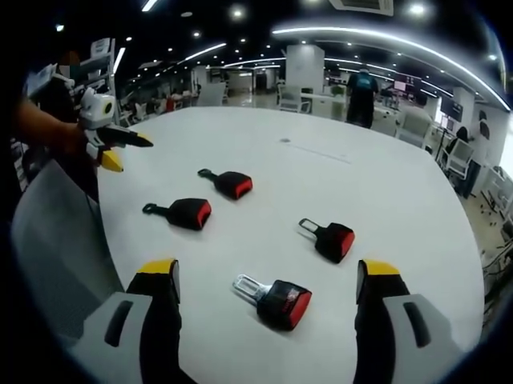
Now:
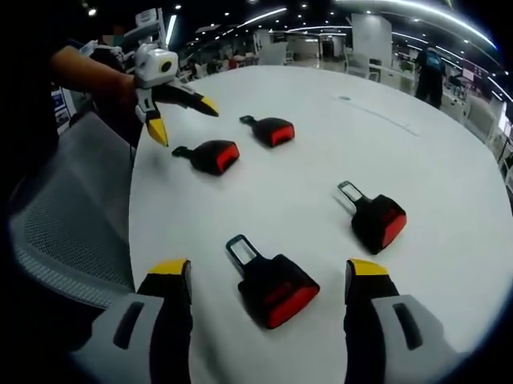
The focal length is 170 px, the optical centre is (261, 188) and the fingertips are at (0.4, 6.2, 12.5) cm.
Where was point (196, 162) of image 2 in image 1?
[174, 220]
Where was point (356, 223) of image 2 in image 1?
[318, 246]
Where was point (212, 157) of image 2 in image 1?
[191, 215]
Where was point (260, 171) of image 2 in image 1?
[232, 222]
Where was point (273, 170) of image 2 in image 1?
[243, 219]
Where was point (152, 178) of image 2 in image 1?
[128, 235]
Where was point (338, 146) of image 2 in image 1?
[290, 190]
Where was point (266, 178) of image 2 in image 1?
[240, 226]
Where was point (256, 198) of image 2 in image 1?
[238, 245]
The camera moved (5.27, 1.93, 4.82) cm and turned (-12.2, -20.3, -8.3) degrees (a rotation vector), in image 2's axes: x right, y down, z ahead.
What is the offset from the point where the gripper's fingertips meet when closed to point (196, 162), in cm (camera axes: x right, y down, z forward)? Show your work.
Same point in image 1: (174, 220)
Lens distortion: too large to triangulate
Depth by eye ≈ 25.5 cm
Right of the camera ≈ -10.4 cm
Down from the camera ≈ -4.2 cm
From the fingertips = (right, down, depth) − fingertips = (-10.4, -4.2, 25.5) − (0.4, 6.2, 12.5) = (-10.8, -10.4, 13.0) cm
Between the fingers? no
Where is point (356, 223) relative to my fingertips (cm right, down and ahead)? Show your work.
Same point in image 1: (318, 246)
Lens distortion: too large to triangulate
Depth by eye ≈ 14.8 cm
Right of the camera ≈ 9.4 cm
Down from the camera ≈ 3.5 cm
From the fingertips = (right, down, depth) − fingertips = (9.4, 3.5, 14.8) − (0.4, 6.2, 12.5) = (9.0, -2.7, 2.3) cm
Between the fingers? no
